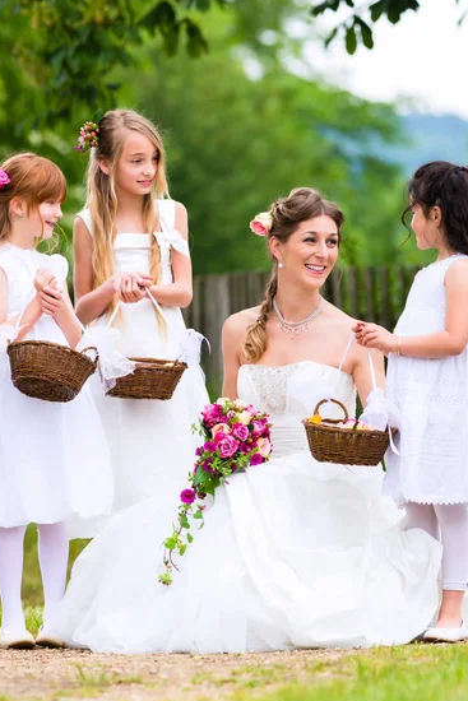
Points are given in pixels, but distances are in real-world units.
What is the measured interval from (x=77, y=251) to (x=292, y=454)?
1.60 m

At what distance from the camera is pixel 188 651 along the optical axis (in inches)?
315

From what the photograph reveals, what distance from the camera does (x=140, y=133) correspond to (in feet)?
31.3

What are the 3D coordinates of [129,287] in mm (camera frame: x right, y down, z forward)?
(-493, -298, 8981)

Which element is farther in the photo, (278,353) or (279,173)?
(279,173)

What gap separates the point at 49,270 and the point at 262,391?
124 cm

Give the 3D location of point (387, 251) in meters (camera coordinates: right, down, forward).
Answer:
(4.37, -2.82, 54.34)

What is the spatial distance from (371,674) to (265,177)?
128 feet

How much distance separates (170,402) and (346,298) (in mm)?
9601

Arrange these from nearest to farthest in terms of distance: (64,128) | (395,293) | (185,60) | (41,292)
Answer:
(41,292)
(395,293)
(64,128)
(185,60)

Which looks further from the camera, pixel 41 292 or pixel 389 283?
pixel 389 283

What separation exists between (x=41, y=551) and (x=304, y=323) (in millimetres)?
1697

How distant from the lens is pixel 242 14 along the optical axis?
52965 mm

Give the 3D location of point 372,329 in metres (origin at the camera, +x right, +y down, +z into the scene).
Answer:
(0.61, -0.09, 8.34)

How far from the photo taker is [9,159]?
9.26m

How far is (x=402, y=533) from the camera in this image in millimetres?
8572

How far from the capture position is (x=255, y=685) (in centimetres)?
639

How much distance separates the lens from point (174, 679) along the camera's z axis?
21.8 ft

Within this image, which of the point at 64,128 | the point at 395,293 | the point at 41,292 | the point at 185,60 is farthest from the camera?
the point at 185,60

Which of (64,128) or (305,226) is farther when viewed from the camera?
(64,128)

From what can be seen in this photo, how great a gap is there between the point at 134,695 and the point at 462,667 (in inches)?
46.8

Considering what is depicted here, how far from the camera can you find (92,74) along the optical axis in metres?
15.7

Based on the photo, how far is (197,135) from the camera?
43.3 m
